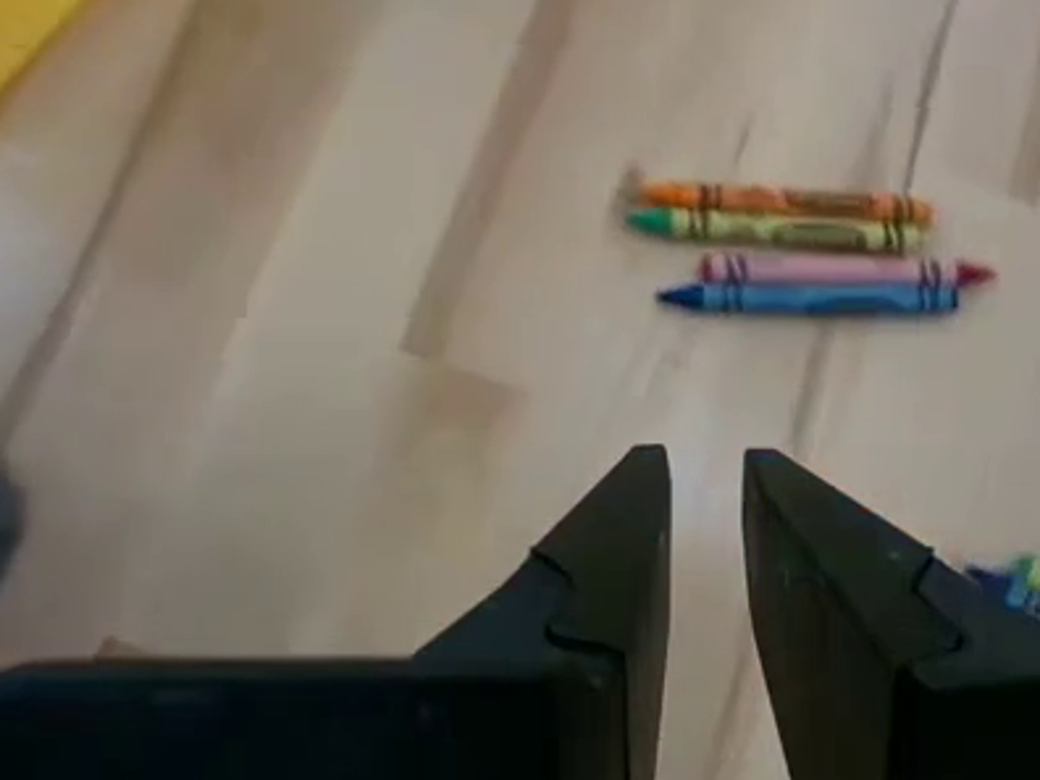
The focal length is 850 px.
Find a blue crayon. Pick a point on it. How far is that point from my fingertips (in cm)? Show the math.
Where the fingertips would meet: pixel (711, 485), depth ~ 11.0 cm
Blue crayon: pixel (902, 300), depth ~ 25.6 cm
Ahead = object depth - fingertip depth = 25.6 - 11.0 = 14.6 cm
Right of the fingertips ~ 7.1 cm
Down from the fingertips ~ -3.0 cm
Straight-line distance = sqrt(ahead**2 + right**2 + down**2) = sqrt(14.6**2 + 7.1**2 + (-3.0)**2) = 16.5 cm
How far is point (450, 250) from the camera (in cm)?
25.1
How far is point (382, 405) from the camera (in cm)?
24.0
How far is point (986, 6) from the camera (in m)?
0.29
